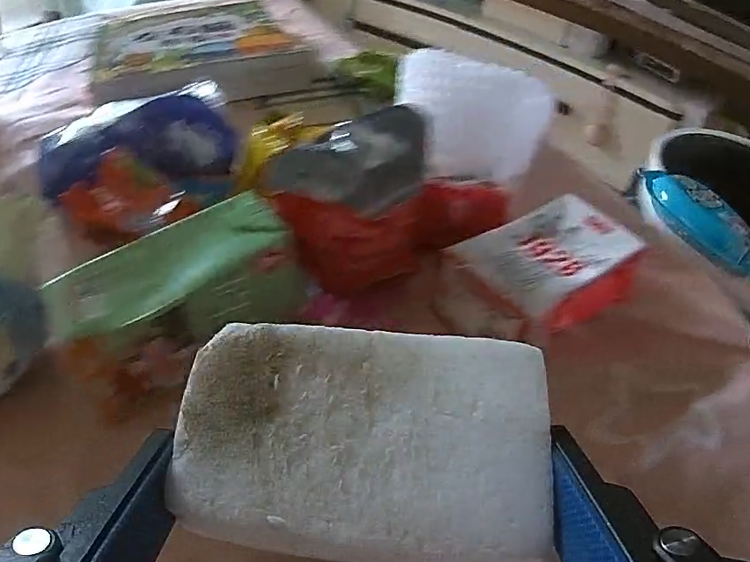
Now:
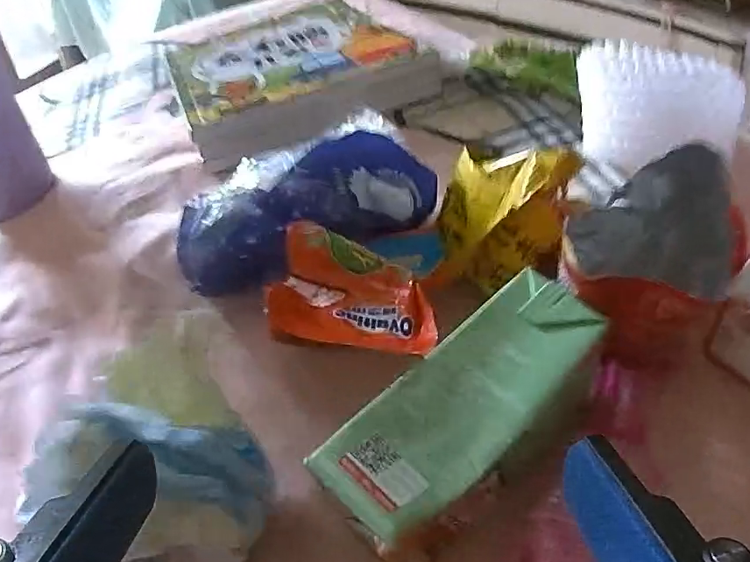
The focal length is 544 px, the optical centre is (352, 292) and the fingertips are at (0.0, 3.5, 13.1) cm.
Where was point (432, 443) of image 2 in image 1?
[126, 288]
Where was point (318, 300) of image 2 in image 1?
[108, 205]
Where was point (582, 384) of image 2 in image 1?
[277, 288]
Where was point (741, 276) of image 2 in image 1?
[473, 242]
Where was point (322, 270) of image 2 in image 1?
[121, 184]
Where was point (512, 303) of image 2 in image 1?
[222, 210]
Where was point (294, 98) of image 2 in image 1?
[173, 71]
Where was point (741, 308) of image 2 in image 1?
[454, 263]
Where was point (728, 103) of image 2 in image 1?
[532, 111]
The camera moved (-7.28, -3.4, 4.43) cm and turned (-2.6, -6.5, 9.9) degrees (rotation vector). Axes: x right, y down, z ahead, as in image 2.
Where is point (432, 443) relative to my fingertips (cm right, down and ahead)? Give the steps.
Same point in image 1: (126, 288)
Lens distortion: too large to triangulate
Depth ≈ 12.6 cm
Right of the camera = (x − centre x) × depth / focal length = (432 − 352) × 12.6 / 544 = 1.9 cm
Down from the camera = (y − centre y) × depth / focal length = (443 − 292) × 12.6 / 544 = 3.5 cm
From the fingertips = (right, down, depth) − fingertips = (1.9, 3.5, 12.6) − (0.0, 3.5, 13.1) = (1.9, 0.0, -0.5) cm
Between the fingers? yes
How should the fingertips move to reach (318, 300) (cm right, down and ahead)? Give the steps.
Same point in image 1: (108, 205)
Lens distortion: too large to triangulate
Depth ≈ 17.5 cm
Right of the camera = (x − centre x) × depth / focal length = (318 − 352) × 17.5 / 544 = -1.1 cm
Down from the camera = (y − centre y) × depth / focal length = (300 − 292) × 17.5 / 544 = 0.3 cm
From the fingertips = (right, down, depth) − fingertips = (-1.1, 0.3, 17.5) − (0.0, 3.5, 13.1) = (-1.1, -3.2, 4.4) cm
Between the fingers? no
